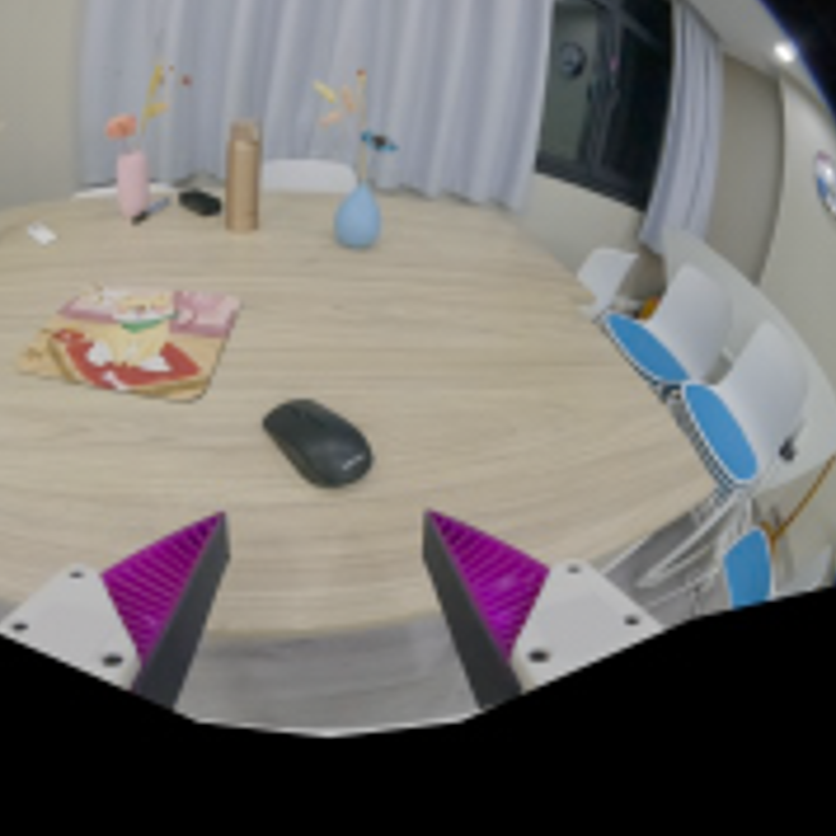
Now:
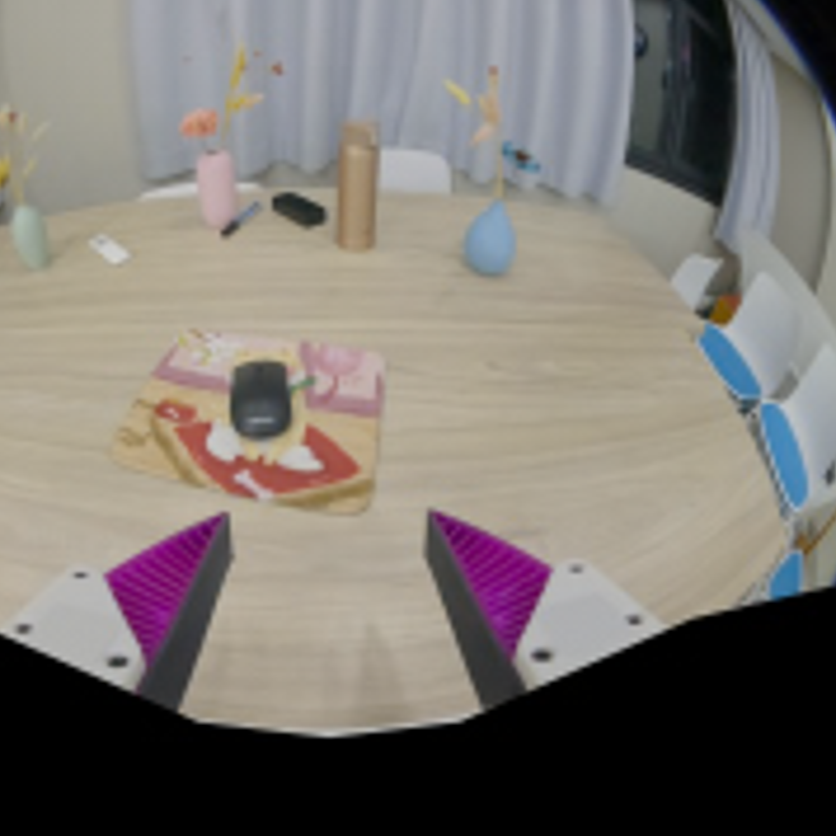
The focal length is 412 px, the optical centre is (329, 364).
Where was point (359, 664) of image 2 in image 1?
[172, 515]
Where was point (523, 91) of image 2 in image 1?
[430, 103]
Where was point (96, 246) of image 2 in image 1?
[31, 231]
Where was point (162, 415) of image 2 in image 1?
[58, 338]
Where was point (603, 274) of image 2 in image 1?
[481, 252]
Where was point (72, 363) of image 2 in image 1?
out of view
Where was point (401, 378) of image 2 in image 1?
[253, 314]
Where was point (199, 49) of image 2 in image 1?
[137, 67]
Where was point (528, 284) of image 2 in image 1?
[395, 255]
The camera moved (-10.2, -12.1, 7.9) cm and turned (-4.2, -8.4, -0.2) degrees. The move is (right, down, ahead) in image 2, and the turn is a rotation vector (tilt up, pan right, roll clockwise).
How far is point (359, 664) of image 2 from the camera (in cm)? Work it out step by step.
Same point in image 1: (172, 515)
Lens distortion: too large to triangulate
Estimated depth ≈ 24.0 cm
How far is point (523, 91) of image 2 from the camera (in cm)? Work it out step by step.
Same point in image 1: (430, 103)
Lens distortion: too large to triangulate
Estimated depth ≈ 101.5 cm
